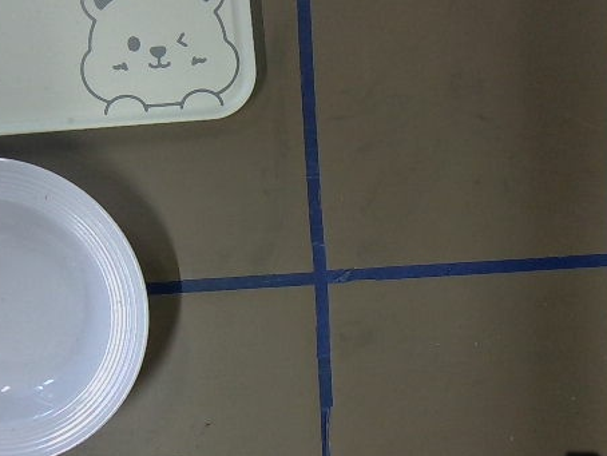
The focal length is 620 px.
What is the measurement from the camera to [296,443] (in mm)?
485

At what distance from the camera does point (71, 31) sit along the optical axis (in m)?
0.465

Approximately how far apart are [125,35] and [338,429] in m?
0.341

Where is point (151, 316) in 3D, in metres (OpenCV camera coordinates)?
(-0.117, 0.068, 0.480)

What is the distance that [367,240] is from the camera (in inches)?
18.67

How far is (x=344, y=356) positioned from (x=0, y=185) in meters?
0.280

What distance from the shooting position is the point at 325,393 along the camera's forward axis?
1.582 ft

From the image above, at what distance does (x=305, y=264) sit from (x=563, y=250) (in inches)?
7.91

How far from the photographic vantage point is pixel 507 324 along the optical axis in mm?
477

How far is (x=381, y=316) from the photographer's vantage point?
0.478m

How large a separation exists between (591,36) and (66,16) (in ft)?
1.287

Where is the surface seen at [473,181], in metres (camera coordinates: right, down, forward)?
(0.131, -0.036, 0.470)

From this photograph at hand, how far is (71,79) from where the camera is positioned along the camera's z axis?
0.467 meters

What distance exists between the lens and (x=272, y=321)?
1.573 ft

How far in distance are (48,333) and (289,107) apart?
0.822 feet

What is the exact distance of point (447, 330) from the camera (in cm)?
47.8

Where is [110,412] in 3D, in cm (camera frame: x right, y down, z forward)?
(-14.2, 13.6, 45.9)

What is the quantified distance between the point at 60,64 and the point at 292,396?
0.305 m
